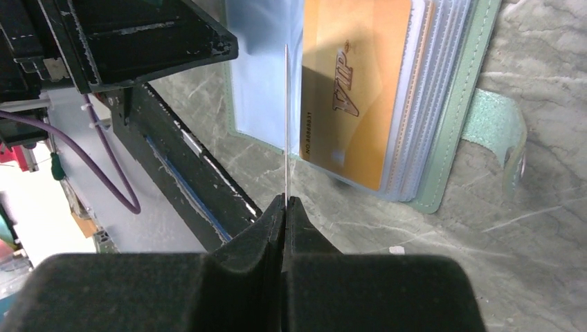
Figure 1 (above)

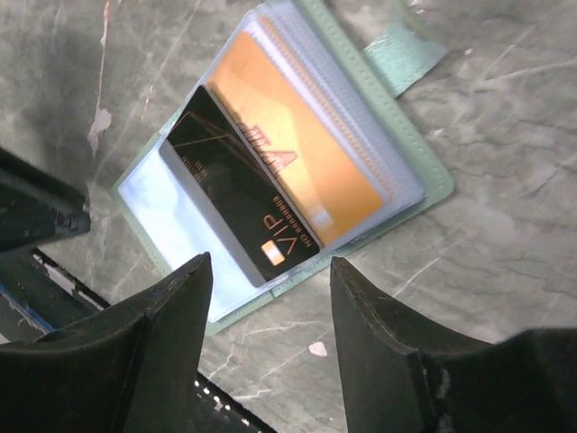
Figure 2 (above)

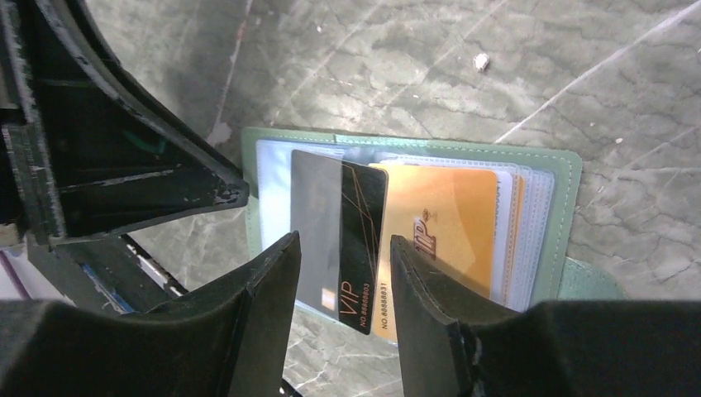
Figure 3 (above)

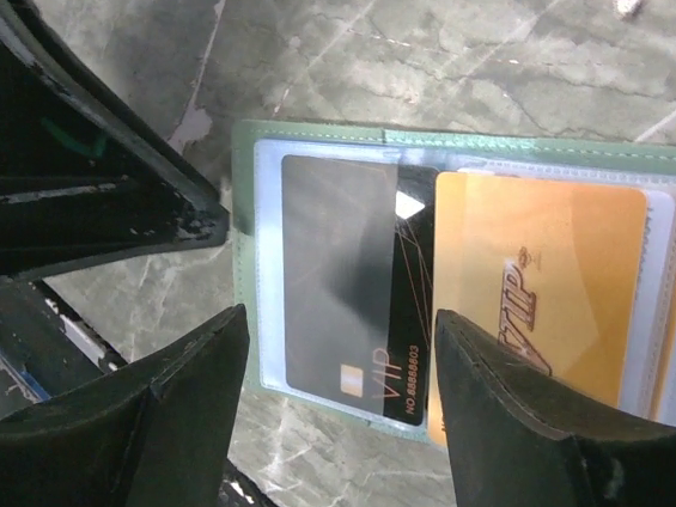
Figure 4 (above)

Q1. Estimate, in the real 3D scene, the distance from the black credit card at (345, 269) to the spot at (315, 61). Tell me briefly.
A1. Roughly 69 mm in a straight line.

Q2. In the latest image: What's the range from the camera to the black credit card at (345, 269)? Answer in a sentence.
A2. I'd estimate 179 mm.

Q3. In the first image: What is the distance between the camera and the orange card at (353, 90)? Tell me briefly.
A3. 140 mm from the camera.

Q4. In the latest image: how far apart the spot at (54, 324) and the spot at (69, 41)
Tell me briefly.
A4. Looks like 146 mm.

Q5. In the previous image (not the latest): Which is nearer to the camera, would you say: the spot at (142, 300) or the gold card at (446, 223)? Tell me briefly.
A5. The gold card at (446, 223).

